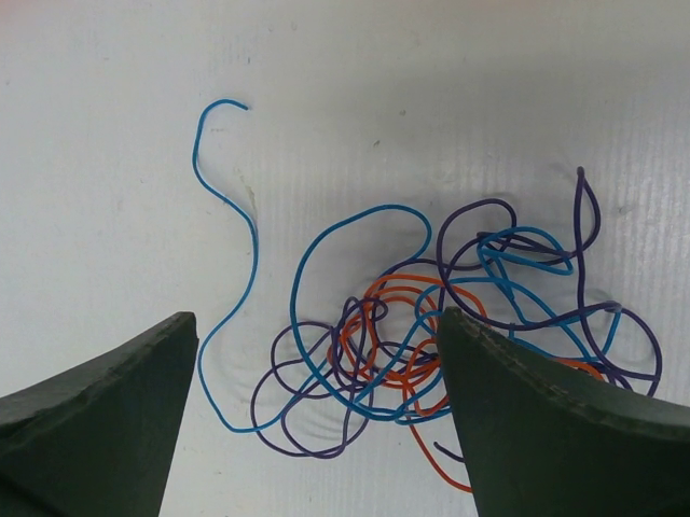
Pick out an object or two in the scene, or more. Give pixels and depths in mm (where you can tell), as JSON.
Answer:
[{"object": "knot", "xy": [425, 324], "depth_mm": 214}, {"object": "loose blue strand", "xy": [237, 207]}]

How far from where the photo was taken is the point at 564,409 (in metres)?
0.075

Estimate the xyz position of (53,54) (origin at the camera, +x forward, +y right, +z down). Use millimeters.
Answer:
(272, -179, -125)

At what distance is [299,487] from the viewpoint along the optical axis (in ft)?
0.839

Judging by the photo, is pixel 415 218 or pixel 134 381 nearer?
pixel 134 381

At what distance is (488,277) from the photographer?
200mm

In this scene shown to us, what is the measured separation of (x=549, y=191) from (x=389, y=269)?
0.074 meters

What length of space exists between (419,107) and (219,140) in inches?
4.12

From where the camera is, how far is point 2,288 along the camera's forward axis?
0.327m

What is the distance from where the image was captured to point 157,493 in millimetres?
111

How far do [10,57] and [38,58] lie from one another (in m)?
0.027

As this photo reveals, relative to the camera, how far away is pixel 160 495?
113 millimetres

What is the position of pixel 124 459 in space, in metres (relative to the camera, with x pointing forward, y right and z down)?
(0.092, -0.045, 0.041)

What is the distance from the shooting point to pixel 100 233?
0.919 feet

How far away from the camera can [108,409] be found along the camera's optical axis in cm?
8.5

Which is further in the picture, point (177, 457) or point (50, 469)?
point (177, 457)

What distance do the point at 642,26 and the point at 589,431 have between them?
16.2 cm
